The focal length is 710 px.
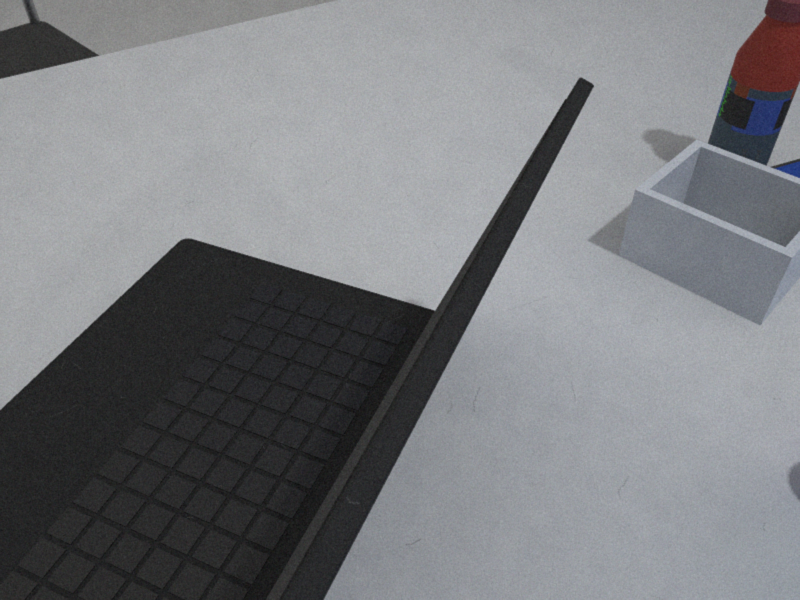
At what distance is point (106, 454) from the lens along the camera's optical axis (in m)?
0.399

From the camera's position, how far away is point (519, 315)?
491 millimetres

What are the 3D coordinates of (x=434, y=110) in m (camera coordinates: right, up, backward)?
(0.034, 0.186, -0.701)

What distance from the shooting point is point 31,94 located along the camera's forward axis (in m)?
0.738

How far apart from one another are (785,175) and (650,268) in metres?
0.112

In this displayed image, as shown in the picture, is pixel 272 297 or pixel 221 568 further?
pixel 272 297

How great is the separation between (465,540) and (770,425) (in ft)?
0.648

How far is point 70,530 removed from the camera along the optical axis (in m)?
0.364

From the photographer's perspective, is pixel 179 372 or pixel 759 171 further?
pixel 759 171

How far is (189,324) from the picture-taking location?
472mm

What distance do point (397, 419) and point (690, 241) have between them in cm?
36.0

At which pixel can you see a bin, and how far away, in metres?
(711, 242), 0.474 metres

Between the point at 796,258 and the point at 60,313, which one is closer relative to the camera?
the point at 796,258

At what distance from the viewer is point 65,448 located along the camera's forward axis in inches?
15.83

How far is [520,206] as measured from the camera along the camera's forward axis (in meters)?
0.264

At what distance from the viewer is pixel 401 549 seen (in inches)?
14.48

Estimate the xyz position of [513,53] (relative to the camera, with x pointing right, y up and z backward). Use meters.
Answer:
(0.126, 0.273, -0.791)

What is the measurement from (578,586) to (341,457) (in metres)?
0.139
